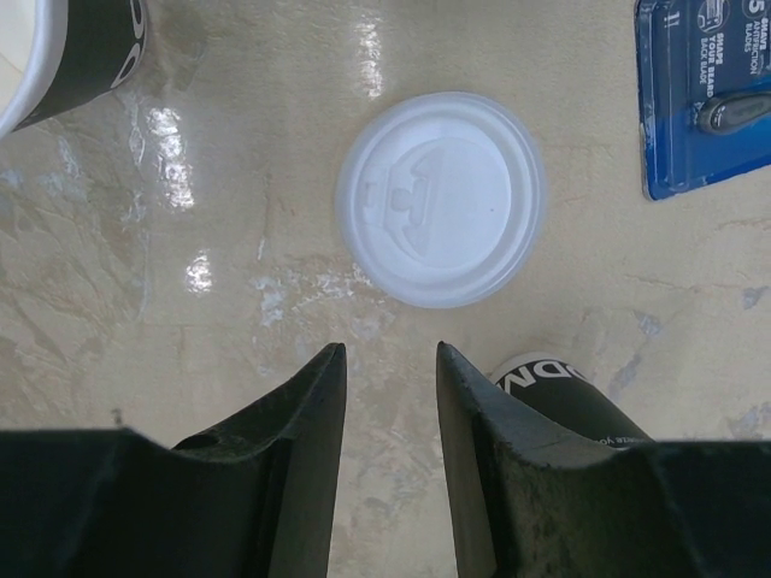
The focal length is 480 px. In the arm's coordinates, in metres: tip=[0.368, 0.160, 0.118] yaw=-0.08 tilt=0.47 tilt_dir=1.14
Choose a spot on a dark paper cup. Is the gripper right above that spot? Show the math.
Dark paper cup: at (87, 48)
Spot straight below the gripper: (364, 269)
Offset right in the image ~ -0.079 m
Offset up in the image ~ 0.087 m
Image right, in the arm's axes = (cos(yaw), sin(yaw)) = (cos(-0.08), sin(-0.08)) = (0.997, -0.080)
Image up, in the arm's axes = (-sin(yaw), cos(yaw)) = (0.080, 0.997)
Move = offset right * image right + offset up * image up = -0.079 * (0.997, -0.080) + 0.087 * (0.080, 0.997) = (-0.072, 0.093) m
Target = tip + move = (0.368, 0.160) + (-0.072, 0.093) = (0.296, 0.253) m
Length of the move = sqrt((-0.072)**2 + 0.093**2) = 0.118 m
Lined up (within 0.02 m)? 0.118 >= 0.02, so no
